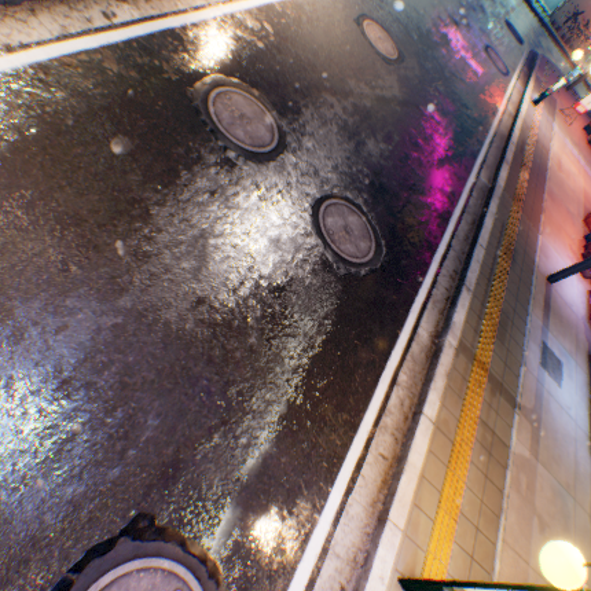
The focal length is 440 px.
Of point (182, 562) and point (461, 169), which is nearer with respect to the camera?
point (182, 562)

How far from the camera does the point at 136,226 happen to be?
14.6 ft

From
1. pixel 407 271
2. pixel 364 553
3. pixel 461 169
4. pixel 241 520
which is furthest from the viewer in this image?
pixel 461 169

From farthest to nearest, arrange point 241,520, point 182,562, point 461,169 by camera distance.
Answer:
point 461,169 > point 241,520 > point 182,562

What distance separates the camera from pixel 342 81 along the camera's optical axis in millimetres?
7985

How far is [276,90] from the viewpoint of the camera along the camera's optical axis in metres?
6.70

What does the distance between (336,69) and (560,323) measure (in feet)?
22.3

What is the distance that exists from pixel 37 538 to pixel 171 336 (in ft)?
5.68

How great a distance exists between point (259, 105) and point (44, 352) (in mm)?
4406

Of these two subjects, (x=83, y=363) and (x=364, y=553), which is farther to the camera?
(x=364, y=553)

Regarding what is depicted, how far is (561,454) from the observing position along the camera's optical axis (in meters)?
6.80

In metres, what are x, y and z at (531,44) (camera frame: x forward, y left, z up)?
(20.39, -11.60, 12.32)

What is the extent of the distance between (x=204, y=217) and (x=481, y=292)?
4978 millimetres

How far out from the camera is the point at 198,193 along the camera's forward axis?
5041 mm

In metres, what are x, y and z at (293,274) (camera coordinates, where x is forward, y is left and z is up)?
(5.36, 0.00, 0.26)

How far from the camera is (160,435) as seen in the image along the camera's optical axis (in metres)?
3.79

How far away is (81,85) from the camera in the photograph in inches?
187

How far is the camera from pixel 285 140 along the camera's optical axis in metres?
6.31

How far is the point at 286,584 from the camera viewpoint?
3.86 meters

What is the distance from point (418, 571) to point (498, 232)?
22.0 feet

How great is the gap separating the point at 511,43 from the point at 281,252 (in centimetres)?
1878

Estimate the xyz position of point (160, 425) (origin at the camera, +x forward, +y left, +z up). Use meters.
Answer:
(3.82, 1.11, -1.08)

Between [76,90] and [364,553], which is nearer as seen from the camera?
[364,553]
